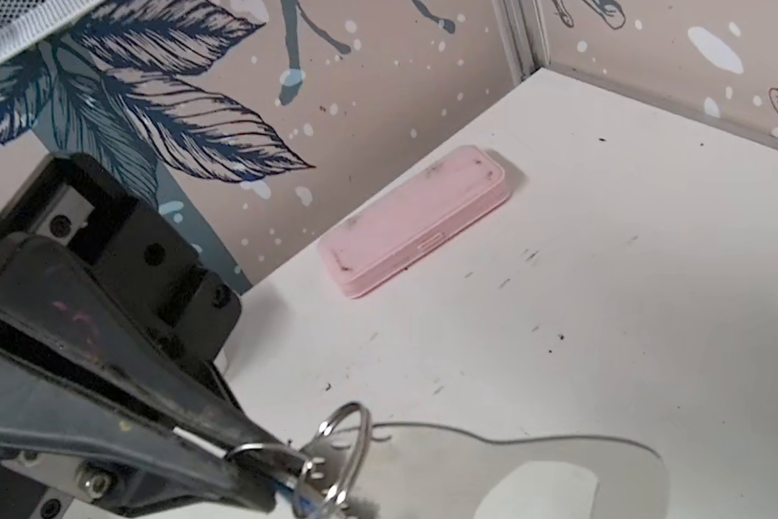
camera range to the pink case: 66.4 cm
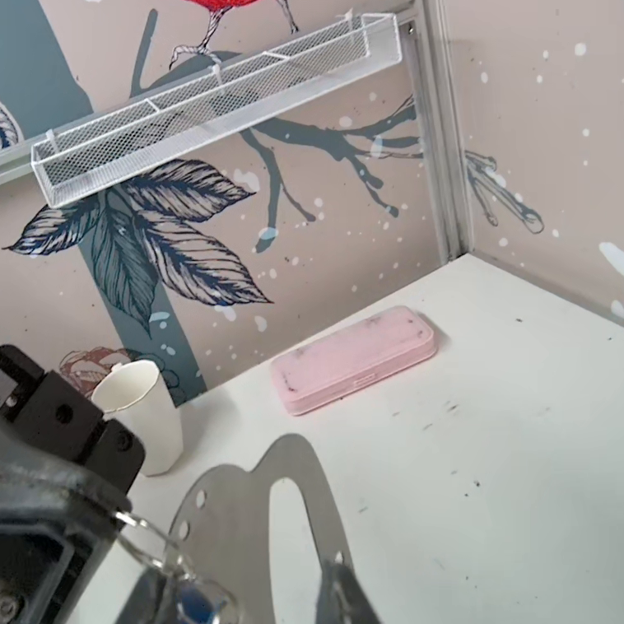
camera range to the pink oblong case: 69.9 cm
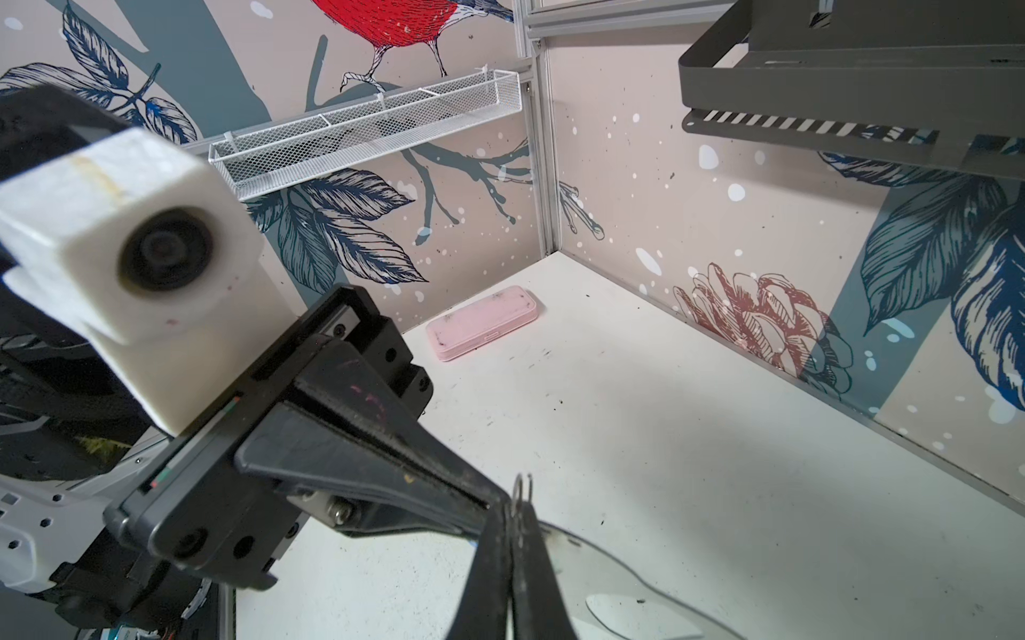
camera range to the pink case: 65.9 cm
